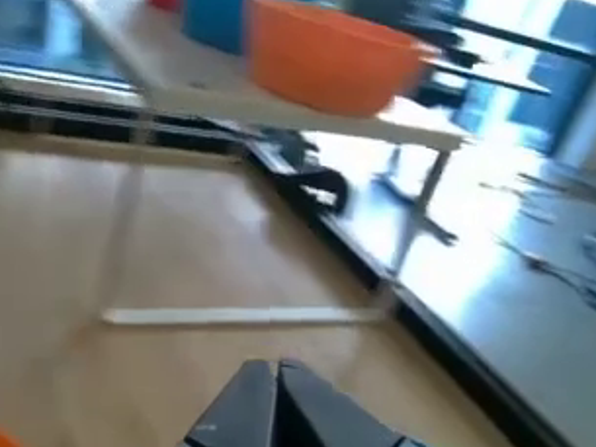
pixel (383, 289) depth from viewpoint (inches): 19.9
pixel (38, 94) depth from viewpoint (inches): 26.3
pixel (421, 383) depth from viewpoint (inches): 17.5
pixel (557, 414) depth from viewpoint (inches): 77.6
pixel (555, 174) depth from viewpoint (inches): 182.7
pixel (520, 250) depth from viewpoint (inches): 125.2
